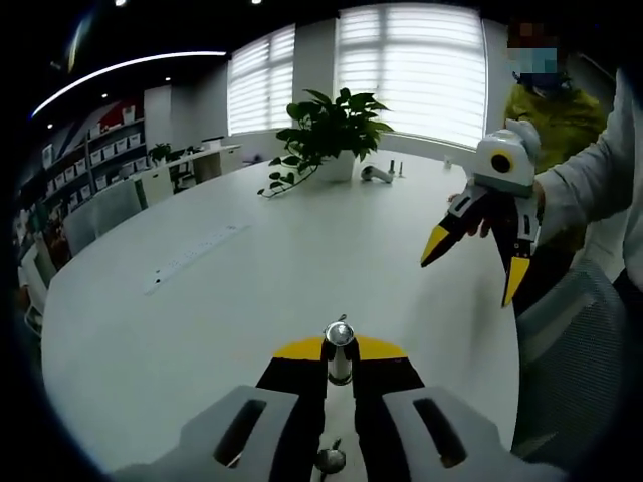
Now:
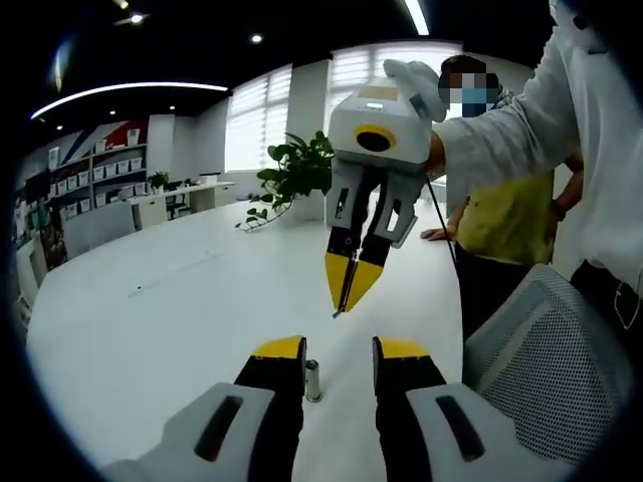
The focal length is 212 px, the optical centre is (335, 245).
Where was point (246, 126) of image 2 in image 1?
[249, 88]
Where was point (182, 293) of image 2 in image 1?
[213, 284]
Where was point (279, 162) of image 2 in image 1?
[300, 121]
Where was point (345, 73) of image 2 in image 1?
[354, 31]
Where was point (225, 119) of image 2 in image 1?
[225, 84]
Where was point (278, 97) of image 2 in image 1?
[282, 57]
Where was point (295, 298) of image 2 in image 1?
[352, 279]
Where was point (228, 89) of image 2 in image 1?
[227, 54]
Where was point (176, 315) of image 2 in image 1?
[212, 315]
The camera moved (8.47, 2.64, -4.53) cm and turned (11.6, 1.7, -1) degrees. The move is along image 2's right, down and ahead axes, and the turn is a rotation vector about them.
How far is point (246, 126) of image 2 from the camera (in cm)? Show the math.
Match in image 1: (249, 88)
Lens distortion: too large to triangulate
Depth: about 310.7 cm
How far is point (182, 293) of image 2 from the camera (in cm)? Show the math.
Match in image 1: (213, 284)
Lens distortion: too large to triangulate
Depth: about 32.6 cm
